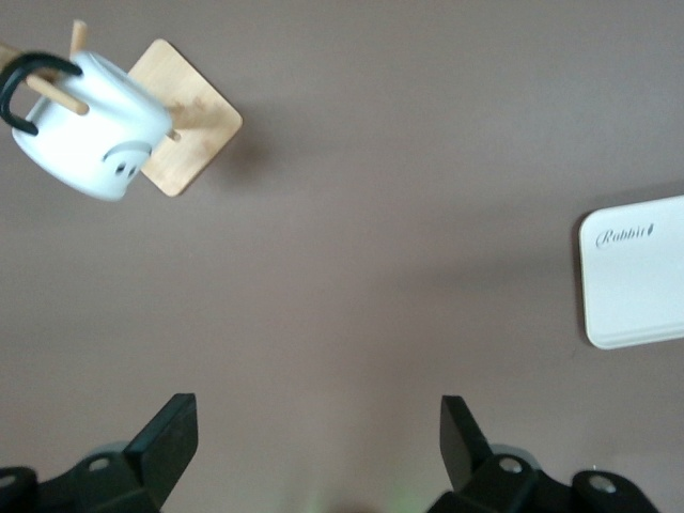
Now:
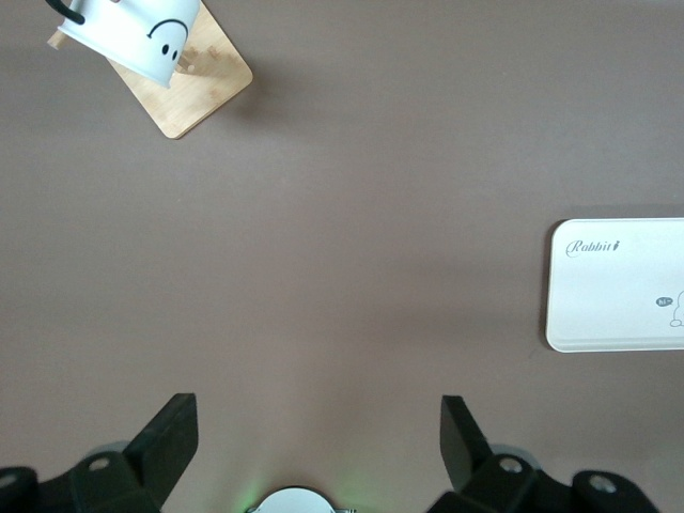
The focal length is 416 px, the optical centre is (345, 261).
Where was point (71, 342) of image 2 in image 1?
[111, 407]
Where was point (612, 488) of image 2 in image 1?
on the gripper
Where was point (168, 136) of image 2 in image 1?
[169, 194]
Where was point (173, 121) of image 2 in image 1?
[171, 178]
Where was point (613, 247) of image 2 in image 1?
[648, 231]
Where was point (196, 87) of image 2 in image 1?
[188, 141]
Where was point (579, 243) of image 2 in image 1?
[610, 233]
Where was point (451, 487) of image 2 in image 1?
on the gripper
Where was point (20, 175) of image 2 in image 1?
[36, 256]
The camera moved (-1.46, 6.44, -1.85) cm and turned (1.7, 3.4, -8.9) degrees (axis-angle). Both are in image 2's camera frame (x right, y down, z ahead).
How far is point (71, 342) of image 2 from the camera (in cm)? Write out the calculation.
In image 1: (111, 407)
Lens distortion: small
Without the rotation = (111, 407) rotated by (-1.7, -3.4, 8.9) degrees = (53, 385)
Disparity in y = 385 − 342 = 43 px
Pixels from centre = 385 − 261 = 124 px
Depth = (focal length × move down − pixels from centre × move ahead) ÷ disparity = (416 × 6.44 − 124 × (-1.85)) ÷ 43 = (2679.04 − (-229.4)) ÷ 43 = 2908.44 ÷ 43 = 67.6 cm
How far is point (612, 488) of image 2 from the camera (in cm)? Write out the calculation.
In image 1: it moves with the camera, so can't triangulate
Depth ≈ 9.3 cm
